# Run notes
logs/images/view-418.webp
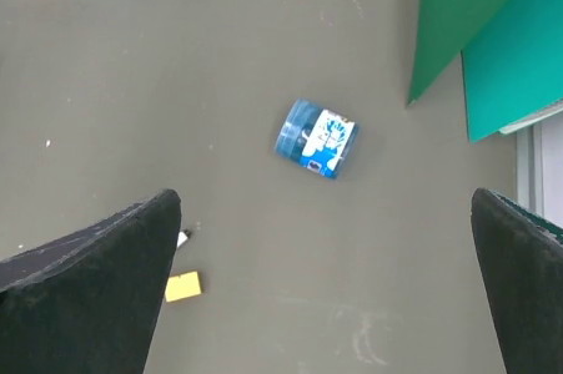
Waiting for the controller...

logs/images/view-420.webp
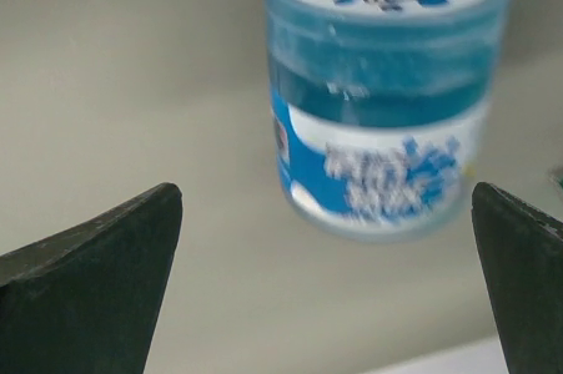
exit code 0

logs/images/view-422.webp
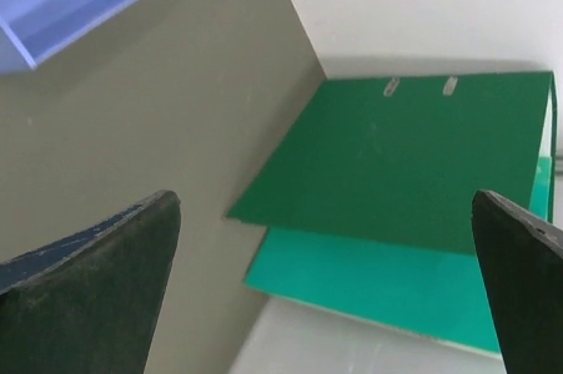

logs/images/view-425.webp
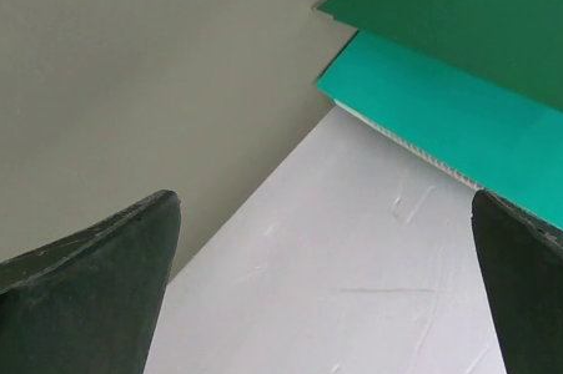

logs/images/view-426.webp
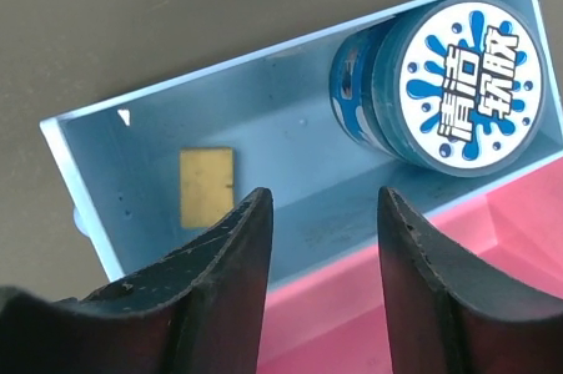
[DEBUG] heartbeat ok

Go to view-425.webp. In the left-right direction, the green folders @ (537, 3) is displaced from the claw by 187 millimetres to the right.
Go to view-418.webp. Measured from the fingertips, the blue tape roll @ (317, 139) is 341 millimetres away.
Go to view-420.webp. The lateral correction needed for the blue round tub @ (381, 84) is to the right.
